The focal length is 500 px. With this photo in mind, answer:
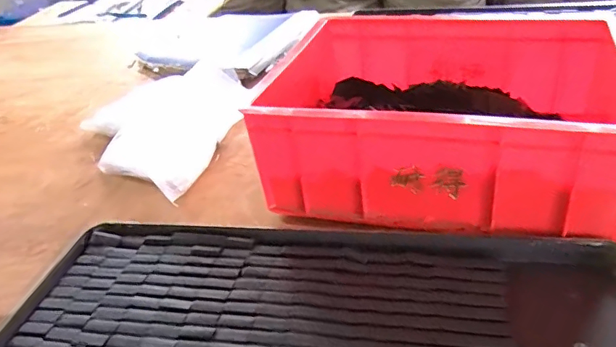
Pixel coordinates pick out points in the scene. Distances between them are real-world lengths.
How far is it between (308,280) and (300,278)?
0.01 meters

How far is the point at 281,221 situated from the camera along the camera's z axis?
61.4 centimetres

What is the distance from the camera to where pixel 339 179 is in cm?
55.2

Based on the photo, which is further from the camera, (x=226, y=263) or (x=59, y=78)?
(x=59, y=78)

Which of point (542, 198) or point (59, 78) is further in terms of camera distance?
point (59, 78)

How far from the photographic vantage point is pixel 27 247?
640 millimetres

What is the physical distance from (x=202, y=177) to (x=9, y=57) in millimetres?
809

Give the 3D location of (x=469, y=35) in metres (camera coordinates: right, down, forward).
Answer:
(0.222, -0.190, 0.671)

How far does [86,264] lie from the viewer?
572mm

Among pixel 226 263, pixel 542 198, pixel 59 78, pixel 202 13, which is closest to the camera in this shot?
pixel 542 198

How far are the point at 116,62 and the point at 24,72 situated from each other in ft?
0.68

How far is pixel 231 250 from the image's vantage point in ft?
1.81

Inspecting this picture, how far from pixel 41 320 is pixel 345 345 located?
30.5cm

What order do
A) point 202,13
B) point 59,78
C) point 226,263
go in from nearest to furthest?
point 226,263 → point 59,78 → point 202,13

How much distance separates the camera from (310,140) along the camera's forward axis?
1.739ft

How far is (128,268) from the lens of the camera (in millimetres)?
554

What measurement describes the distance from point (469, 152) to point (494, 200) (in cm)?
6.2

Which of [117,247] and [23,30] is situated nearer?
[117,247]

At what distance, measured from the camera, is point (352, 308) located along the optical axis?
46.6 cm

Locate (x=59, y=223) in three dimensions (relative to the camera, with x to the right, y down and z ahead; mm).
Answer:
(-321, 65, 676)

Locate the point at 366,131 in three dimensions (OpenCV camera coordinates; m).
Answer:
(0.059, -0.043, 0.499)

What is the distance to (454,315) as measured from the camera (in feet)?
1.44

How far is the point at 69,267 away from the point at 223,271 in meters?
0.18
